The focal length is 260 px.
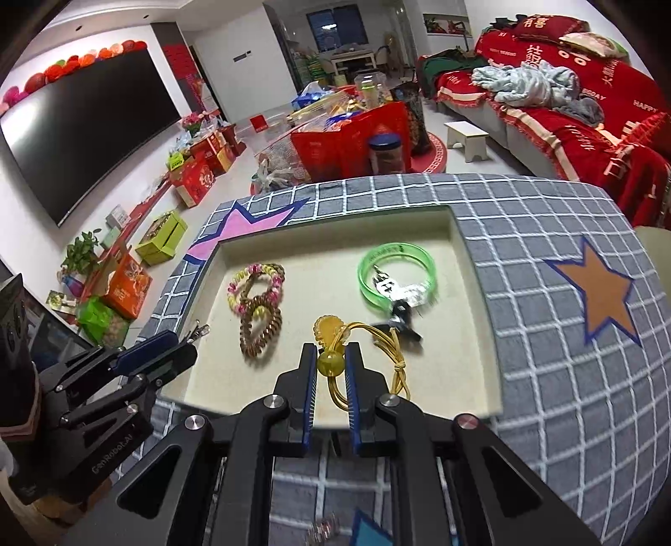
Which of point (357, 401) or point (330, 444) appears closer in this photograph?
point (357, 401)

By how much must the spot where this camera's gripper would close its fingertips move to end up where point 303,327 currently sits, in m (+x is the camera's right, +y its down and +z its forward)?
(-0.024, 0.001, 0.111)

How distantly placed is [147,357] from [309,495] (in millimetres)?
160

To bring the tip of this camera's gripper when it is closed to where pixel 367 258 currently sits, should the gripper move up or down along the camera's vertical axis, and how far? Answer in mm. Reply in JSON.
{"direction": "up", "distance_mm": 65}

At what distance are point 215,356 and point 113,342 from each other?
1.37 metres

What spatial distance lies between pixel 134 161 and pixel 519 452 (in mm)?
2715

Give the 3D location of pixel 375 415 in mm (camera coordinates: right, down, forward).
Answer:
(15, 40, 73)

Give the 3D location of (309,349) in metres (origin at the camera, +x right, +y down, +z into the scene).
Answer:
(-0.008, 0.028, 0.114)

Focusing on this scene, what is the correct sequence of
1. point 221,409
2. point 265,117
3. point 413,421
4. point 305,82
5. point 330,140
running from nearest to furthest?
point 413,421 < point 221,409 < point 330,140 < point 265,117 < point 305,82

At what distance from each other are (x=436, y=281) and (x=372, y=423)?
7.53 inches

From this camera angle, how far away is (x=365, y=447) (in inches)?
2.45

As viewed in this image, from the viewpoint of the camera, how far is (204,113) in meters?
2.36

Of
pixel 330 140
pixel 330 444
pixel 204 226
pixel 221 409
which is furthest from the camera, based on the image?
pixel 330 140

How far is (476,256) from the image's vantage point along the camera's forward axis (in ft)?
0.78

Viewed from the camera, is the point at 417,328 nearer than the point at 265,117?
Yes

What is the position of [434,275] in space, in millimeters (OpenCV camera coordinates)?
(96, -10, 221)

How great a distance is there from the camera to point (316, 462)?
0.16m

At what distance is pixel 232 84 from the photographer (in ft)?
10.52

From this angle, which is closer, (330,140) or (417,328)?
(417,328)

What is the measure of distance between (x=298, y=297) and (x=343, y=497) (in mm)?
192

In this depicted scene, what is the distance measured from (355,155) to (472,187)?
401 millimetres

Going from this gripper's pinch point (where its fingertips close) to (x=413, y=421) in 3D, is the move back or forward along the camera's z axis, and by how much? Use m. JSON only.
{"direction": "back", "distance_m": 0.065}

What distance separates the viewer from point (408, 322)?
0.653 feet

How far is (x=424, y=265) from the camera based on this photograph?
0.24 meters

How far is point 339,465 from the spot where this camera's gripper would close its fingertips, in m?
0.10

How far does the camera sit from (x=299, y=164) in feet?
2.36

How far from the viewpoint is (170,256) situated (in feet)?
4.93
